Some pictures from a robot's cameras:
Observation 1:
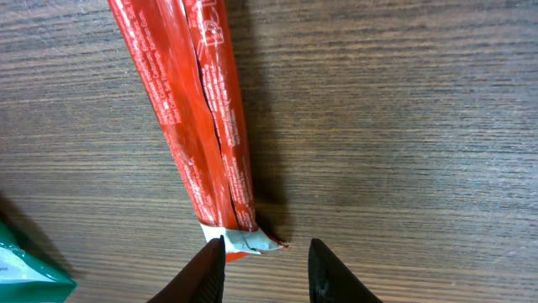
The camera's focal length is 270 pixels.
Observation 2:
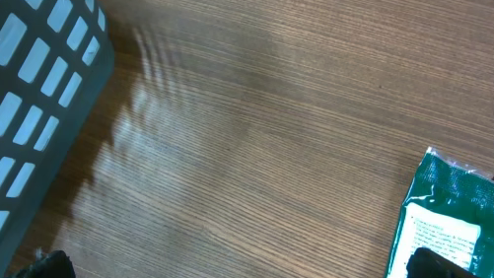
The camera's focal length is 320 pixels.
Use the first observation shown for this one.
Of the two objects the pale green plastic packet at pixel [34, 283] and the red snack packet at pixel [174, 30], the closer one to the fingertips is the red snack packet.
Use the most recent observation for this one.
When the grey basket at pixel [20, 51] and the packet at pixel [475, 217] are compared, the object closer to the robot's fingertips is the grey basket.
